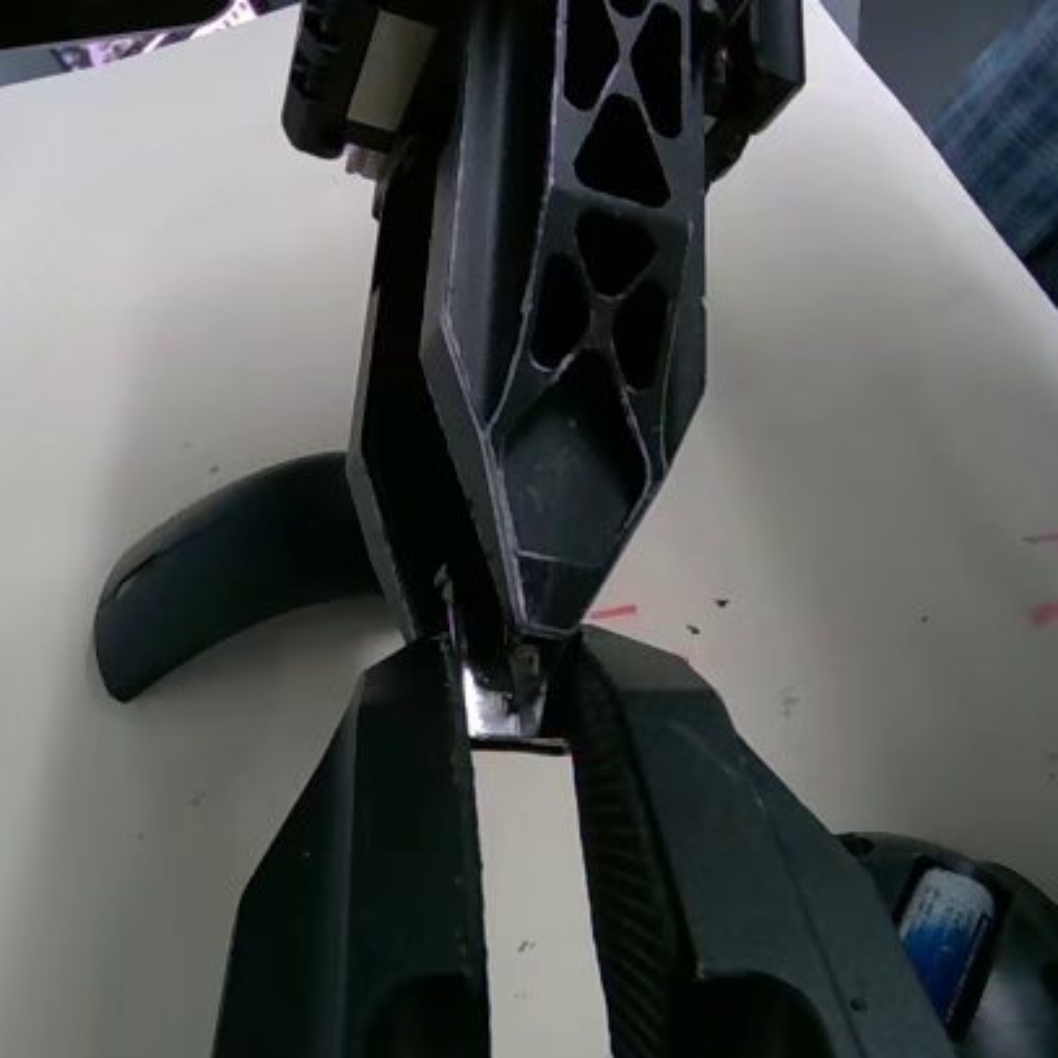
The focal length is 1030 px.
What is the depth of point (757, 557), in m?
0.253
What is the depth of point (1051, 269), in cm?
70.9
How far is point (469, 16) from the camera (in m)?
0.111
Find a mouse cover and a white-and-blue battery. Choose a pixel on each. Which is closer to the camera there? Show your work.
Mouse cover: pixel (227, 578), depth ≈ 25.1 cm
White-and-blue battery: pixel (937, 921), depth ≈ 16.2 cm
Depths: 16.2 < 25.1
Closer: white-and-blue battery
